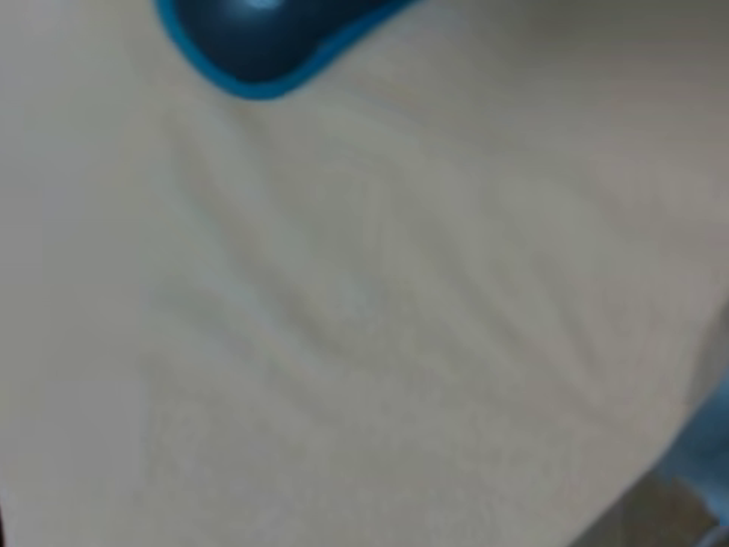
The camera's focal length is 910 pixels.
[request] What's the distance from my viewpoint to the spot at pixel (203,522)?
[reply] 33.3 centimetres
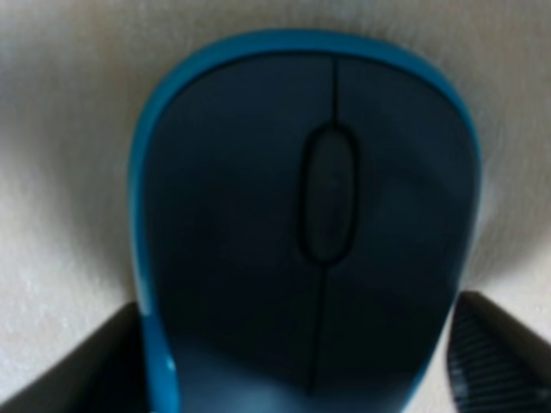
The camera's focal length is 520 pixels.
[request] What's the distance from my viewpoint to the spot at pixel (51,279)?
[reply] 11.2 centimetres
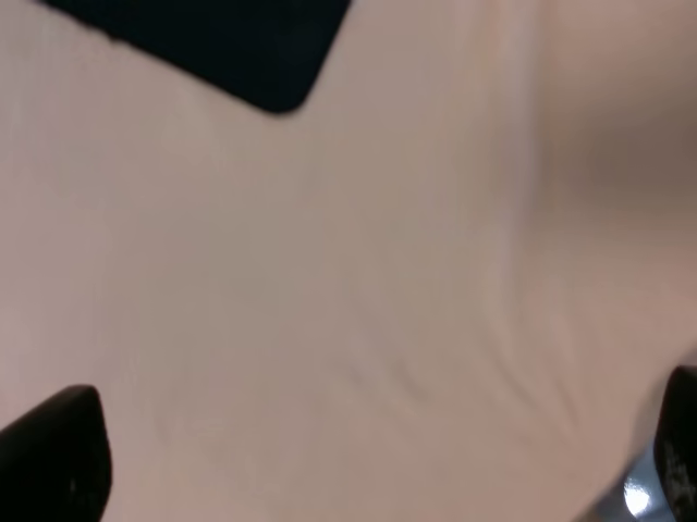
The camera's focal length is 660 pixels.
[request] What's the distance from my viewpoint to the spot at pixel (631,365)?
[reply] 37.4 centimetres
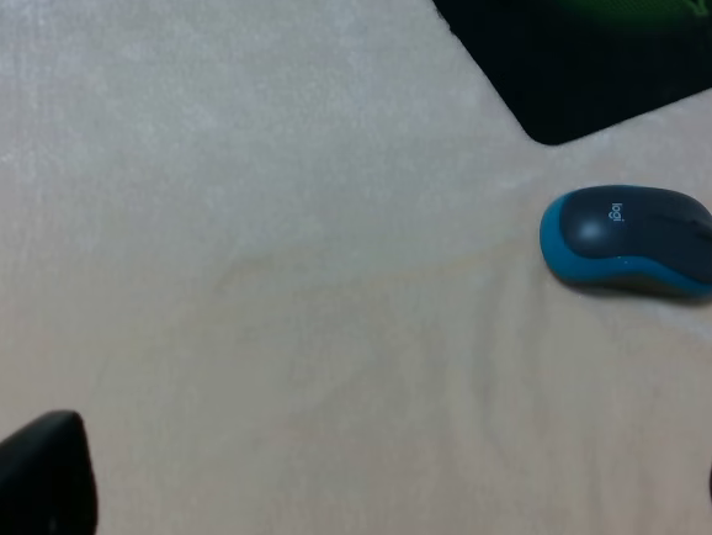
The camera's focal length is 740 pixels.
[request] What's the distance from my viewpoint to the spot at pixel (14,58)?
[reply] 46.9 centimetres
